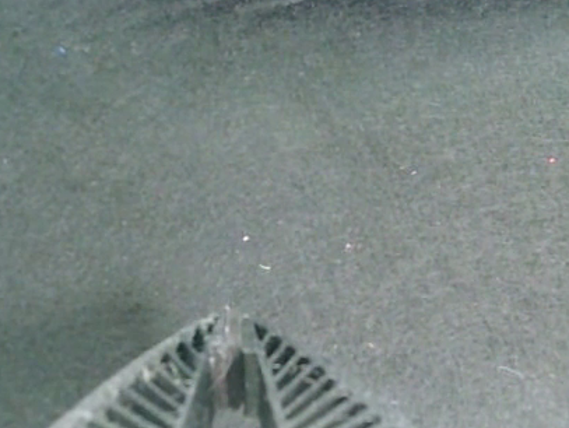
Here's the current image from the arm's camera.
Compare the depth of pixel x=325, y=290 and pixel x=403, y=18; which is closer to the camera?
pixel x=325, y=290
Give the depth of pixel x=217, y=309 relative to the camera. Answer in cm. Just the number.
16.1
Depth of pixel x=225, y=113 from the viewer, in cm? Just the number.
17.7
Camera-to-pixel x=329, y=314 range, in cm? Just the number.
16.4
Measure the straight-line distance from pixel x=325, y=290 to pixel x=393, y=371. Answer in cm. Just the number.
2.7
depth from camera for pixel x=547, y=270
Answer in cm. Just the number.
17.4
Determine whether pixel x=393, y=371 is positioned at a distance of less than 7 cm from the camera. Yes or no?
No.
